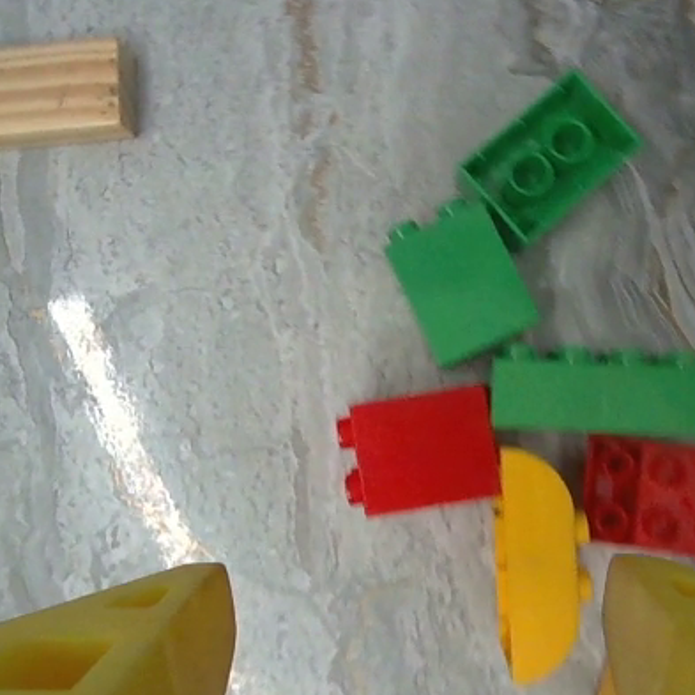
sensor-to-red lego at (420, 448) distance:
19 centimeters
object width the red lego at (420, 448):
4 centimeters
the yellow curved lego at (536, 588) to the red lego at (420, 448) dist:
5 centimeters
